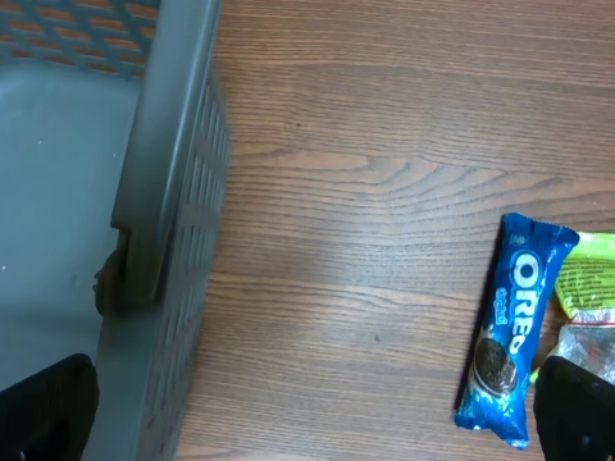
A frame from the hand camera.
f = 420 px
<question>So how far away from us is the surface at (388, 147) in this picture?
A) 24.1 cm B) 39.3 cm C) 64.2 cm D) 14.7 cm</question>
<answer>B</answer>
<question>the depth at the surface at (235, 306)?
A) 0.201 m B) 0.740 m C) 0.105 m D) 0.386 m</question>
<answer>D</answer>
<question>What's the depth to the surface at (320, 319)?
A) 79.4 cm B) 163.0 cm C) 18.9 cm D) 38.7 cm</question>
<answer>D</answer>
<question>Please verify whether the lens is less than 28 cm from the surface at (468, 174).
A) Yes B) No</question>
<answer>B</answer>
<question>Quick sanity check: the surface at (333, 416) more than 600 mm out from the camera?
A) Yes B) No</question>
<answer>B</answer>
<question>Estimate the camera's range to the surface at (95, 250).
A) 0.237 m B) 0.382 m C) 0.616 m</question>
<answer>B</answer>
